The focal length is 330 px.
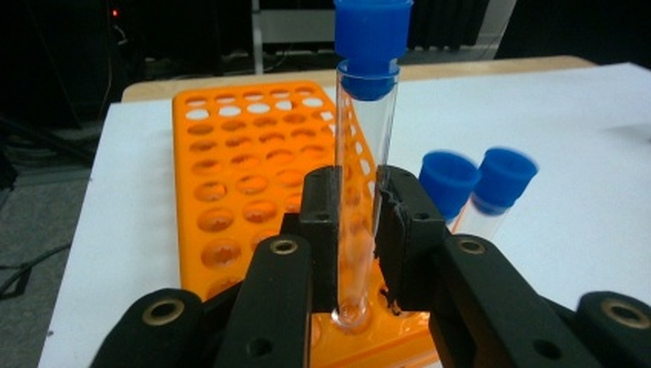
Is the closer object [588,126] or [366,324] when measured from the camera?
[366,324]

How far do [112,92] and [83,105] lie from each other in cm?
10.6

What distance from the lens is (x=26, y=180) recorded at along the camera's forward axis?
1.129 metres

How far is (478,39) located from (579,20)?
1.514 meters

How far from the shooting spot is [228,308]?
69 mm

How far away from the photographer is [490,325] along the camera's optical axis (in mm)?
51

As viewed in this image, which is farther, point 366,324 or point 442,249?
point 366,324

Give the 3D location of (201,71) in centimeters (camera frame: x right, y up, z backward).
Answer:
(-61.4, 56.4, -164.8)

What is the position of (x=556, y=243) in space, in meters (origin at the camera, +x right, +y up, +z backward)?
(0.168, -0.042, -0.240)

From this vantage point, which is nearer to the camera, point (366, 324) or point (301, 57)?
point (366, 324)

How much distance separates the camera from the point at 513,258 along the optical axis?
8.91 inches

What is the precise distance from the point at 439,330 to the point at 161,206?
0.721ft

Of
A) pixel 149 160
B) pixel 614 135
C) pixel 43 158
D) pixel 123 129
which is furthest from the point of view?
pixel 43 158

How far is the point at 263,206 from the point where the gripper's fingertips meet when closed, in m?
0.080

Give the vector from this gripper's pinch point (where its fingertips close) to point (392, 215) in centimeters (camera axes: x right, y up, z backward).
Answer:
(0.7, 0.0, 3.2)

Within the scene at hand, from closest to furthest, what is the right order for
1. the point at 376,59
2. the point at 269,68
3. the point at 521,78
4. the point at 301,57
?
the point at 376,59 → the point at 521,78 → the point at 269,68 → the point at 301,57

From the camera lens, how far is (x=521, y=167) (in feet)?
0.353

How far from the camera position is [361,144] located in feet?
0.235

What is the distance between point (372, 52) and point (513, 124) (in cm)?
37.7

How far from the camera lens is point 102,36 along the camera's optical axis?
1122mm

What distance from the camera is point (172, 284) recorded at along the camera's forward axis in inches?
7.60

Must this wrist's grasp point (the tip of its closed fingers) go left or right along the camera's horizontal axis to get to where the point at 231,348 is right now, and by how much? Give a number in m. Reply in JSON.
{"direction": "left", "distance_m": 0.023}

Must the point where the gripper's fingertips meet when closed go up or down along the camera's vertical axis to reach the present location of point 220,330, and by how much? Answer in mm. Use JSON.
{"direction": "down", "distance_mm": 22}

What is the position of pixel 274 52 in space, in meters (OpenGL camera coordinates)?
(-0.323, 0.824, -2.078)

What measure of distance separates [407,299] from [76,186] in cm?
136.3

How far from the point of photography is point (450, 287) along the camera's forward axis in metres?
0.066

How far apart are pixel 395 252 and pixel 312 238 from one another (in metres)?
0.020
